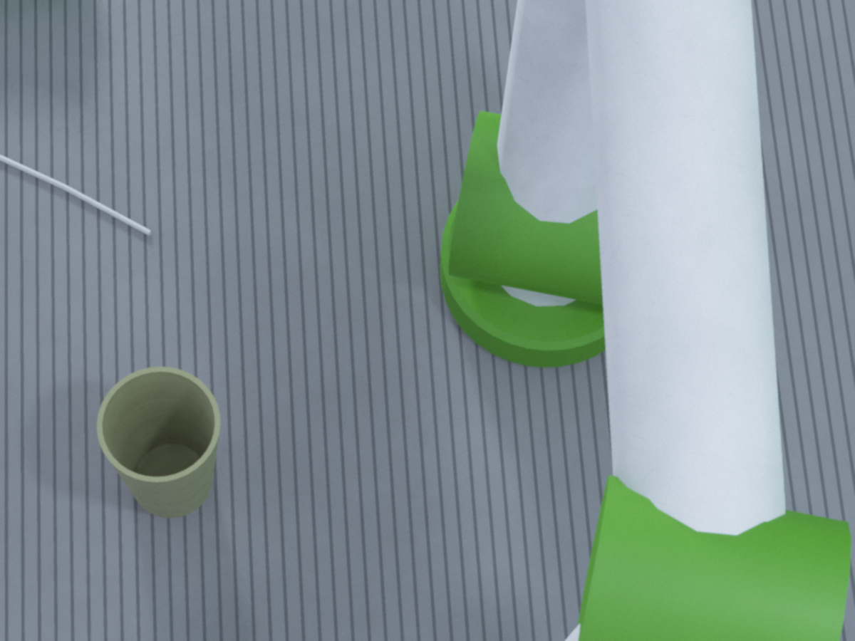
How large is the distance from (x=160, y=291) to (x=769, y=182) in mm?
382

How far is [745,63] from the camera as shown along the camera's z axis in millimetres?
1054

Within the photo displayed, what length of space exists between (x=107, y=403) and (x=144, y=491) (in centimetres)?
5.5

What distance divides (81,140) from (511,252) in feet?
1.020

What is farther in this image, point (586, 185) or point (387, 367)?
point (387, 367)

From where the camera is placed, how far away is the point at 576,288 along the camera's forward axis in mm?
1372

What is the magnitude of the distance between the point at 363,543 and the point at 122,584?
0.464 ft

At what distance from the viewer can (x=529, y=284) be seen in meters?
1.381

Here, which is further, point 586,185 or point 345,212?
point 345,212

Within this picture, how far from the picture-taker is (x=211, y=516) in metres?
1.413

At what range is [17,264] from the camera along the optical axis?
1.474 meters

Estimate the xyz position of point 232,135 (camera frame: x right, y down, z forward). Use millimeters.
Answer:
(-122, -115, 1511)

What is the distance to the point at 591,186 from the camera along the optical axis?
132.8 cm

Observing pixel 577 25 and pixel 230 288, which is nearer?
pixel 577 25

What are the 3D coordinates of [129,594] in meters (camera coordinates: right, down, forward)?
(-0.172, 0.158, 1.394)

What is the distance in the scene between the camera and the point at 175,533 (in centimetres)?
140.9

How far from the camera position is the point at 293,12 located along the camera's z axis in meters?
1.547
